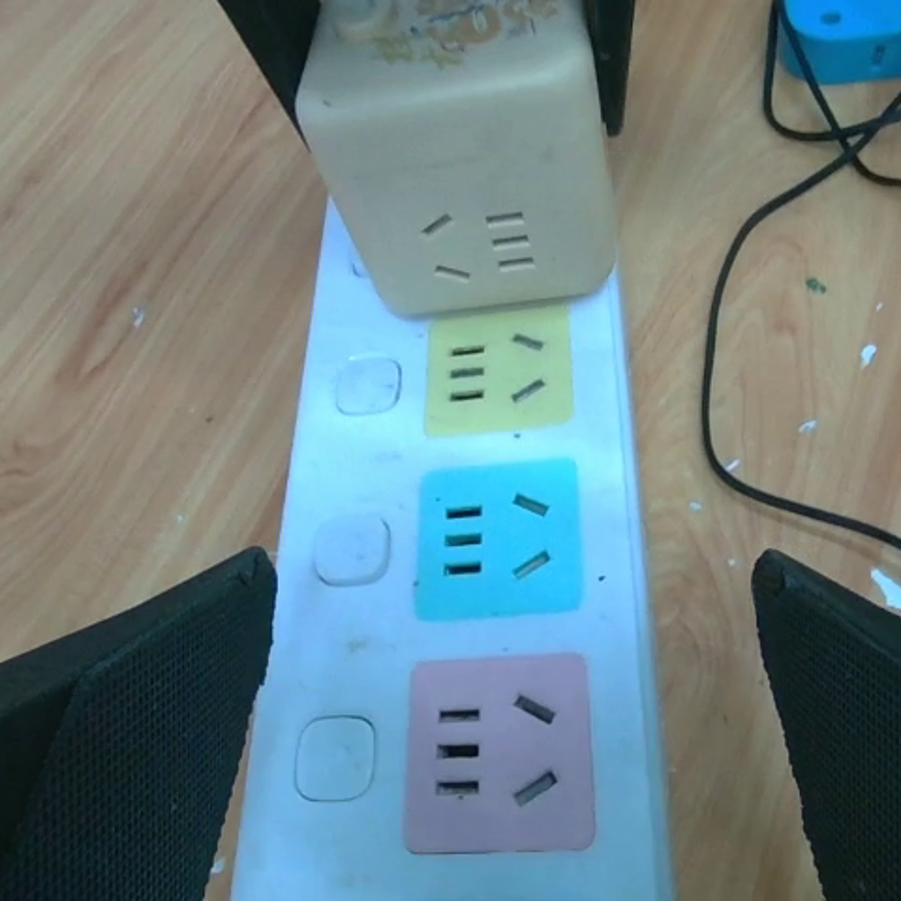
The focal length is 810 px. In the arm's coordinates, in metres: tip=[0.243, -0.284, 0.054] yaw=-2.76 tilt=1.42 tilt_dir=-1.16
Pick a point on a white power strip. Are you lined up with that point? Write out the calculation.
White power strip: pixel (458, 764)
Spot straight below the gripper: (525, 584)
Gap right in the image ≈ -0.012 m
Gap up in the image ≈ -0.033 m
Image right, in the arm's axes = (cos(yaw), sin(yaw)) = (cos(-2.76), sin(-2.76)) = (-0.928, -0.372)
Image up, in the arm's axes = (-sin(yaw), cos(yaw)) = (0.372, -0.928)
Move = gap right × image right + gap up × image up = -0.012 × (-0.928, -0.372) + (-0.033) × (0.372, -0.928) = (-0.001, 0.035) m
Goal = tip + move = (0.243, -0.284) + (-0.001, 0.035) = (0.242, -0.249) m
Distance to move = √((-0.001)² + 0.035²) = 0.035 m
Lined up (within 0.02 m)? 0.035 ≥ 0.02, so no
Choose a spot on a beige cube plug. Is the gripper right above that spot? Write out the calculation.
Beige cube plug: pixel (449, 102)
Spot straight below the gripper: (525, 584)
Gap right in the image ≈ -0.002 m
Gap up in the image ≈ 0.069 m
Image right, in the arm's axes = (cos(yaw), sin(yaw)) = (cos(-2.76), sin(-2.76)) = (-0.928, -0.372)
Image up, in the arm's axes = (-sin(yaw), cos(yaw)) = (0.372, -0.928)
Move = gap right × image right + gap up × image up = -0.002 × (-0.928, -0.372) + 0.069 × (0.372, -0.928) = (0.028, -0.063) m
Goal = tip + move = (0.243, -0.284) + (0.028, -0.063) = (0.271, -0.347) m
Distance to move = √(0.028² + (-0.063)²) = 0.069 m
Lined up (within 0.02 m)? 0.069 ≥ 0.02, so no
